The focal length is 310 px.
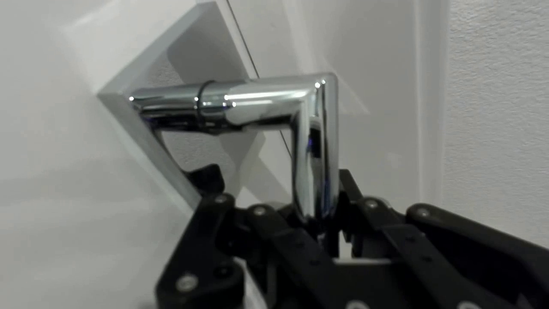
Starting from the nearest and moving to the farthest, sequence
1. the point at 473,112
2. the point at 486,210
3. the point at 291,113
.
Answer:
the point at 291,113
the point at 473,112
the point at 486,210

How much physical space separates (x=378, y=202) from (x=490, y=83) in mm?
251

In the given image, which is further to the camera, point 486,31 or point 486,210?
point 486,210

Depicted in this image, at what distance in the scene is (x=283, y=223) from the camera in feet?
0.369

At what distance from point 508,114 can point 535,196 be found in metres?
0.142

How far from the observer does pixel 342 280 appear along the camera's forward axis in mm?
78

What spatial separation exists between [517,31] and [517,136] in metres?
0.123

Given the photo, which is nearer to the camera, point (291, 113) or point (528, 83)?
point (291, 113)

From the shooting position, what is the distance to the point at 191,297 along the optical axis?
0.081 m

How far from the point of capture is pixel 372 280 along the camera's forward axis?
8.1 cm

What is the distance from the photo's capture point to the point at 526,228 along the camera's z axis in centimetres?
43.6

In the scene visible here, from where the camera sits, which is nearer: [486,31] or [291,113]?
[291,113]

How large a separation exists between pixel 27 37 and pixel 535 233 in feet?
1.886

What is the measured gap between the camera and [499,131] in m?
0.339

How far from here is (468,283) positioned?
76 mm

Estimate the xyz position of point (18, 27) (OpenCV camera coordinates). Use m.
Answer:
(-0.084, -0.041, 0.103)

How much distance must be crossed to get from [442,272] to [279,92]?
76 millimetres

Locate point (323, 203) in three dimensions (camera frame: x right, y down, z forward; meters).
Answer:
(0.018, 0.019, 0.122)

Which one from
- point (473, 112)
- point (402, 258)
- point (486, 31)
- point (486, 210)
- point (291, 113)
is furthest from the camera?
point (486, 210)

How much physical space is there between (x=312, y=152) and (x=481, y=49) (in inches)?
9.82

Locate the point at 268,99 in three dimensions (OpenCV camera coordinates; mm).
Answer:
(-3, -21, 116)

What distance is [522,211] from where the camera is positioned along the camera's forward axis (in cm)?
41.6

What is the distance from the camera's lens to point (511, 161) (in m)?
0.363
